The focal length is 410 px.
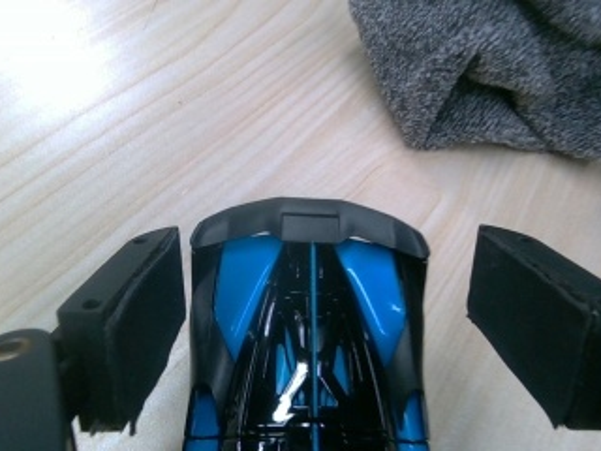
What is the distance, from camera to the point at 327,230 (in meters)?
0.094

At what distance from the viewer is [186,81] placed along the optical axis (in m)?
0.184

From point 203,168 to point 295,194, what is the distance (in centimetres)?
3.9

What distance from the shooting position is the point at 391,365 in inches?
3.39

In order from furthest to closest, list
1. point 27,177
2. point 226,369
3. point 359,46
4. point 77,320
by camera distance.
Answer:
point 359,46 → point 27,177 → point 226,369 → point 77,320

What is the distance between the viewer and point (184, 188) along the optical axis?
0.158m

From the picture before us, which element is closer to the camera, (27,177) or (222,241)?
(222,241)

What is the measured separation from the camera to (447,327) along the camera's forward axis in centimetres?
14.5

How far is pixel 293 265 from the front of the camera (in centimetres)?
9.1

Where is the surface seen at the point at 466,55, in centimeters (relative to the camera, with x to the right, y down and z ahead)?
(5.9, -6.0, 14.6)

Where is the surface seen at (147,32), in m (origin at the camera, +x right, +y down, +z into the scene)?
(-0.075, -0.094, 0.196)

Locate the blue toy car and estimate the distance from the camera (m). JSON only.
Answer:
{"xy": [308, 346], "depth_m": 0.086}

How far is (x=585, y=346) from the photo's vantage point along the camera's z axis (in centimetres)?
6.7

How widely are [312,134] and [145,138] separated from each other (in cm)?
7.0

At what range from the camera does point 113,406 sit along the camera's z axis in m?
0.063

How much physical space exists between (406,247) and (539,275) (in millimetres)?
27

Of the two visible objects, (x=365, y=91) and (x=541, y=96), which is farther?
(x=365, y=91)

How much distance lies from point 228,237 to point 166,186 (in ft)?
0.249
